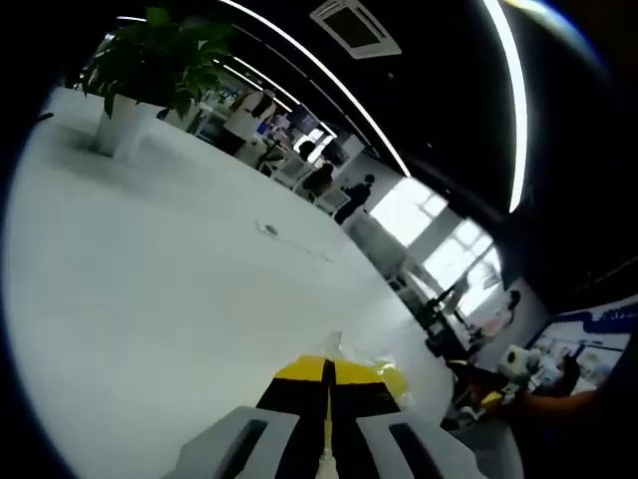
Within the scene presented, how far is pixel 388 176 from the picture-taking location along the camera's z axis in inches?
201.93

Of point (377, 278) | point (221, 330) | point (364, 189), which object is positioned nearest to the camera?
point (221, 330)

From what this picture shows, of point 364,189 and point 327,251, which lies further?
point 364,189

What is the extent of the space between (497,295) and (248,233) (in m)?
4.282

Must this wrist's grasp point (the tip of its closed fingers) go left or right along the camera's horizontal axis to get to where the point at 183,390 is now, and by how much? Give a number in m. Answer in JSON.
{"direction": "left", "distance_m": 0.124}

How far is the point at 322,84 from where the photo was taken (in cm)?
342.1

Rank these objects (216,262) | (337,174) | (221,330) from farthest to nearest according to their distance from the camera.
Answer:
(337,174) > (216,262) > (221,330)

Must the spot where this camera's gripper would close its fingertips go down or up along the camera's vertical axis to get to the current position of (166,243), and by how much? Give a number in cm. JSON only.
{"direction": "up", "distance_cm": 7.1}

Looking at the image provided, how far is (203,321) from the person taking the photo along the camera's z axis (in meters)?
0.197

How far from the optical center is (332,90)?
347.9 cm

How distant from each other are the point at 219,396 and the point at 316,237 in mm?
642

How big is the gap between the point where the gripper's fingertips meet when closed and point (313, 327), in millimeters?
226

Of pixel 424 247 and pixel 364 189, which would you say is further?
pixel 424 247

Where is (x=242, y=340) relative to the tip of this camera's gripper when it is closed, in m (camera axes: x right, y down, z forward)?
(-0.099, 0.045, 0.094)

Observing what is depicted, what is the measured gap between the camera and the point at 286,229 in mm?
596

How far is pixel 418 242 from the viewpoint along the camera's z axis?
4.331 metres

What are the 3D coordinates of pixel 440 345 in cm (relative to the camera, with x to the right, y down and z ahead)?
(44.4, 34.9, 71.3)

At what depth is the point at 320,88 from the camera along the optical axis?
11.851ft

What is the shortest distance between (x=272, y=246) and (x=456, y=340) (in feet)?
2.816

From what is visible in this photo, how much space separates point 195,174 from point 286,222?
12.31 inches

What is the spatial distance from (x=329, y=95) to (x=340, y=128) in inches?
61.87

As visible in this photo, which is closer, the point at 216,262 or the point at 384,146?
the point at 216,262

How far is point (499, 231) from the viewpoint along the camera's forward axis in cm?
67.7

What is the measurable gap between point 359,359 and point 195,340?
0.282 metres

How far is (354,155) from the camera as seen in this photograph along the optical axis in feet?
18.266

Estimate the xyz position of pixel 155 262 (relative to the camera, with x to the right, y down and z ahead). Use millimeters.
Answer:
(-211, 5, 190)

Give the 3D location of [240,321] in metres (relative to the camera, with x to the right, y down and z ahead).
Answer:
(-0.111, 0.078, 0.238)
